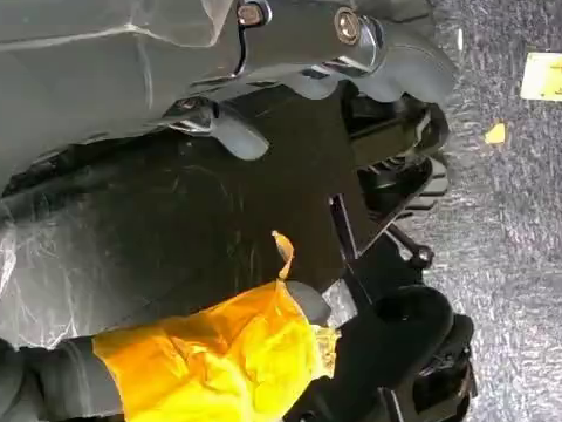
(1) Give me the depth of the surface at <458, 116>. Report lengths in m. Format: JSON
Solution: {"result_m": 0.433}
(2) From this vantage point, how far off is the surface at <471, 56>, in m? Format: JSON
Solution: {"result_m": 0.407}
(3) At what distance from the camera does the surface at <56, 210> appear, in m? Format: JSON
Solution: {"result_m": 0.125}
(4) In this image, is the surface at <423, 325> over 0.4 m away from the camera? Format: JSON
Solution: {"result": false}
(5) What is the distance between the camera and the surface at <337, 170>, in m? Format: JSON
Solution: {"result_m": 0.186}
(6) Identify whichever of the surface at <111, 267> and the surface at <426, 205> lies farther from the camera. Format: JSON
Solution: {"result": "surface at <426, 205>"}
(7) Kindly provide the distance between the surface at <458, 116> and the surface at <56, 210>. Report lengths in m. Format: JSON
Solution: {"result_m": 0.380}
